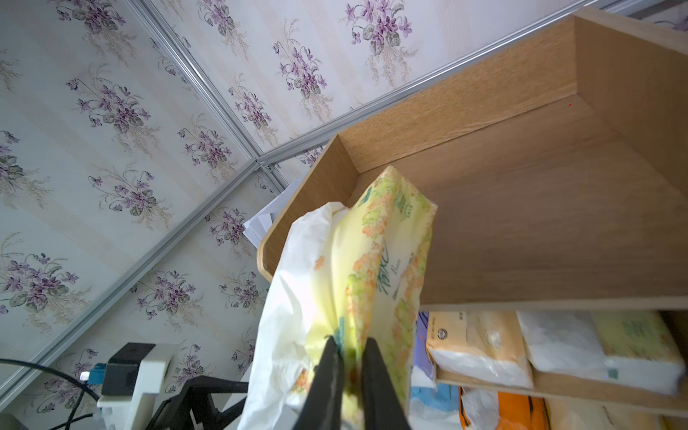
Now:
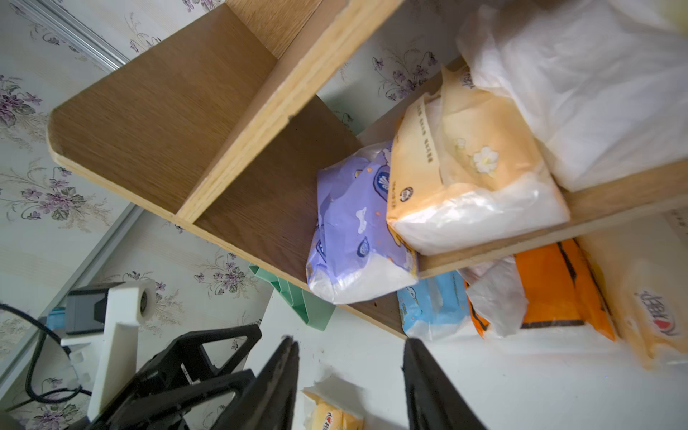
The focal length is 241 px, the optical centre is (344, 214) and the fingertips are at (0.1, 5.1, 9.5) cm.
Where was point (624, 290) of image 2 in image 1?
[562, 426]
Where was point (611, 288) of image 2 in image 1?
[554, 423]
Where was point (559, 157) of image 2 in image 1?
[533, 356]
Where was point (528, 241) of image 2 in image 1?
[508, 388]
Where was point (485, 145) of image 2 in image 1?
[496, 329]
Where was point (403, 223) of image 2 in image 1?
[436, 352]
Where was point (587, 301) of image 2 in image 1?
[535, 427]
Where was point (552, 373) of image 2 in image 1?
out of view
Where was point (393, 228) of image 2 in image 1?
[429, 351]
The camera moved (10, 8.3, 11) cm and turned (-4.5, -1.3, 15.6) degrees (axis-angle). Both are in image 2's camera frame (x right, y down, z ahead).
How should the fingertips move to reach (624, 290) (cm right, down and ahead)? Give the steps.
Same point in image 1: (562, 426)
Lens distortion: small, but non-square pixels can throw off triangulation
Estimated depth ≈ 18.2 cm
Right of the camera ≈ 21.1 cm
Down from the camera ≈ 5.4 cm
Offset = (right, down, depth) - fingertips = (21.1, 5.4, 18.2) - (0.1, 5.1, 9.5) = (21.0, 0.3, 8.7) cm
Would the fingertips close on that exact spot? no
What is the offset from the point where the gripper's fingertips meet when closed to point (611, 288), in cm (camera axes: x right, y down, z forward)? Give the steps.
Same point in image 1: (554, 423)
Lens distortion: small, but non-square pixels can throw off triangulation
Estimated depth ≈ 18.8 cm
Right of the camera ≈ 20.8 cm
Down from the camera ≈ 5.5 cm
Offset = (right, down, depth) - fingertips = (20.8, 5.5, 18.8) - (0.1, 5.1, 9.5) = (20.7, 0.4, 9.3) cm
Would the fingertips close on that exact spot? no
